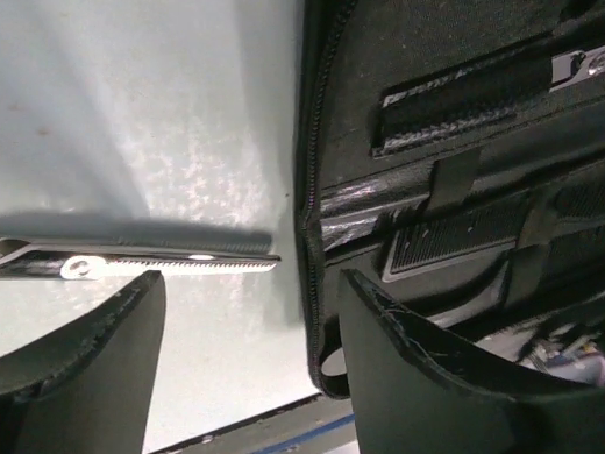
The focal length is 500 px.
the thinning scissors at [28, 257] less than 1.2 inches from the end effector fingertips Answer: no
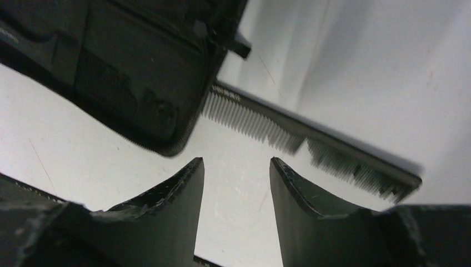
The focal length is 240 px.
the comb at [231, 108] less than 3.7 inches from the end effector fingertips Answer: yes
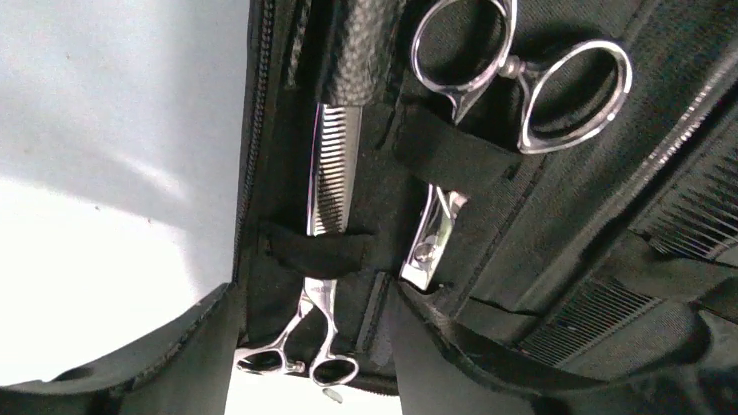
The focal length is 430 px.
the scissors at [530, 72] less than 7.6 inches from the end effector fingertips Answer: yes
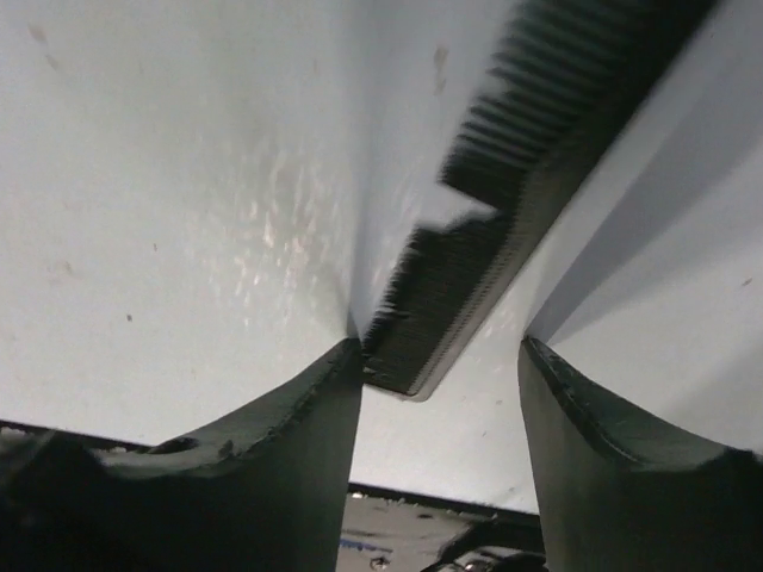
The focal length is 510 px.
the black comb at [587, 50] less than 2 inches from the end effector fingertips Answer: no
